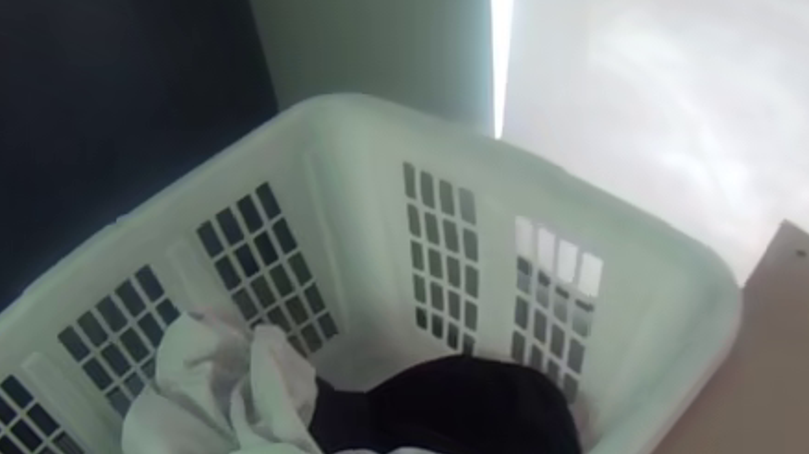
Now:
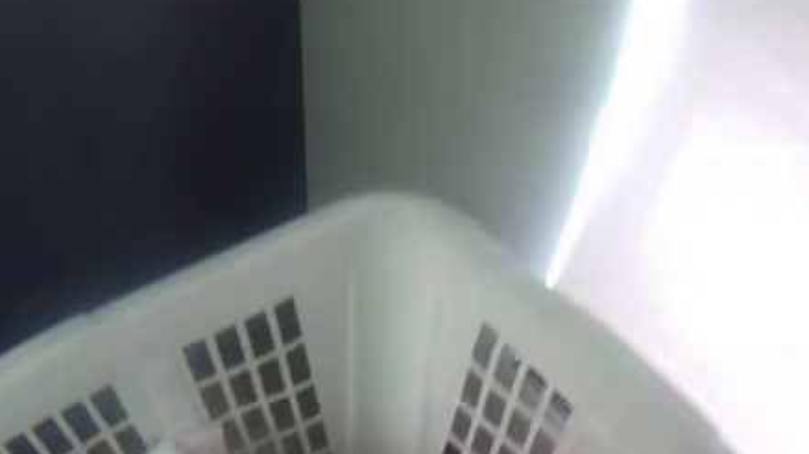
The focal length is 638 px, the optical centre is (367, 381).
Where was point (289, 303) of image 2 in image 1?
[265, 186]
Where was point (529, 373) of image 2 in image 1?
[441, 185]
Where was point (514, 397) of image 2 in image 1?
[439, 211]
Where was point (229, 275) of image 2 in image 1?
[217, 172]
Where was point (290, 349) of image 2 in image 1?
[275, 223]
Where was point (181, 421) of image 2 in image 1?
[205, 292]
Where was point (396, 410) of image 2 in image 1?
[371, 267]
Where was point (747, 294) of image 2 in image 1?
[641, 122]
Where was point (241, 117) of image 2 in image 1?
[221, 108]
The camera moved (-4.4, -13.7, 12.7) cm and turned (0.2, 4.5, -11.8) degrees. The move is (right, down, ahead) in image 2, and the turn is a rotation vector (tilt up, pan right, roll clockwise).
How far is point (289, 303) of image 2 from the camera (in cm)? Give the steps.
Same point in image 1: (265, 186)
Lens distortion: too large to triangulate
Depth ≈ 40.5 cm
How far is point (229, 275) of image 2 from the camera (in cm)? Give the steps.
Same point in image 1: (217, 172)
Lens distortion: too large to triangulate
Depth ≈ 37.1 cm
